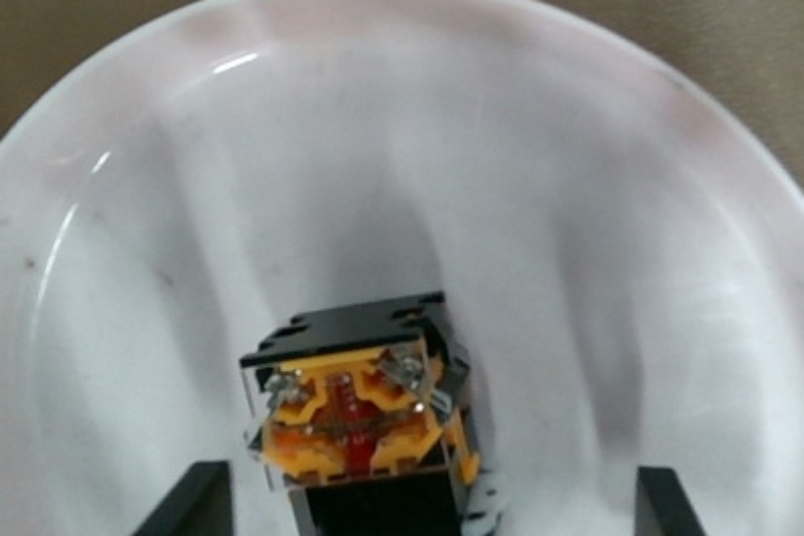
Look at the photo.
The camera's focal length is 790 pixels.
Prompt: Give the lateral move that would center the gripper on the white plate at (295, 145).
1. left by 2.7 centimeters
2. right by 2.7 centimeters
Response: 1

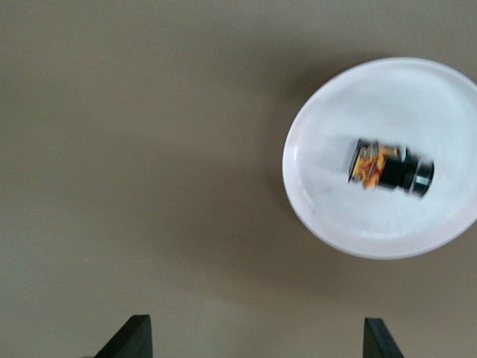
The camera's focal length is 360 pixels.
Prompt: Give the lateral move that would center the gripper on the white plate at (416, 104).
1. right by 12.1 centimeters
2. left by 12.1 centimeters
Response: 1

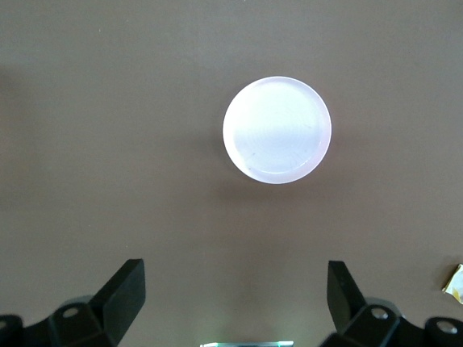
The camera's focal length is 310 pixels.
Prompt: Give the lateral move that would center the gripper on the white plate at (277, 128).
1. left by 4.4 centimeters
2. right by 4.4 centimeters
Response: 2

